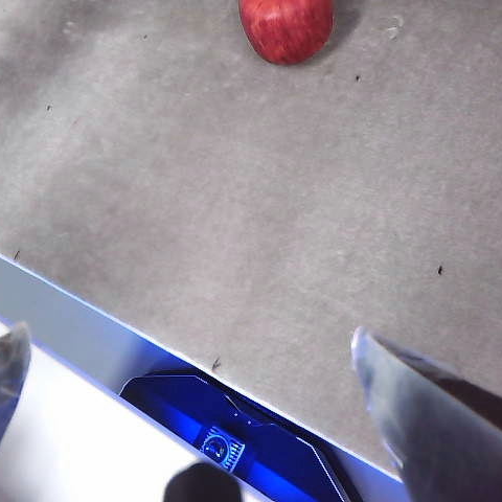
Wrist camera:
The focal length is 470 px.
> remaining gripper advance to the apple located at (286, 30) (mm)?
roughly 274 millimeters
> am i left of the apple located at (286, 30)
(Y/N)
Y
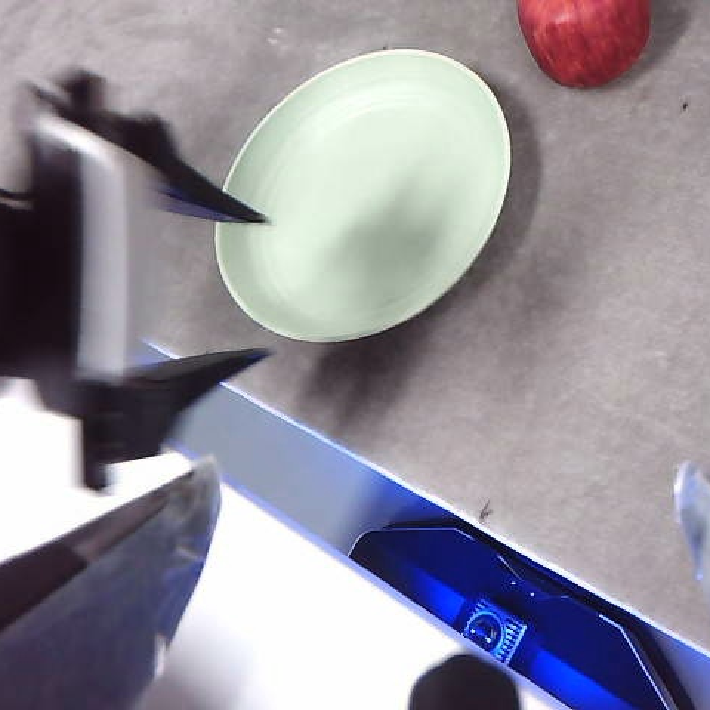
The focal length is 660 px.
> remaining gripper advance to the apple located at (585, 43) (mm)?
roughly 275 millimeters
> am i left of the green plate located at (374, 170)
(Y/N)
N
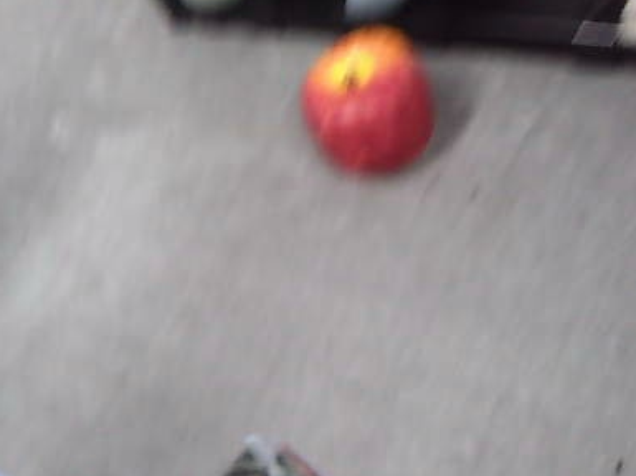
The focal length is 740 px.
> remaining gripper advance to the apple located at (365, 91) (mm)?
roughly 289 millimeters
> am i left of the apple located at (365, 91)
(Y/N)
Y
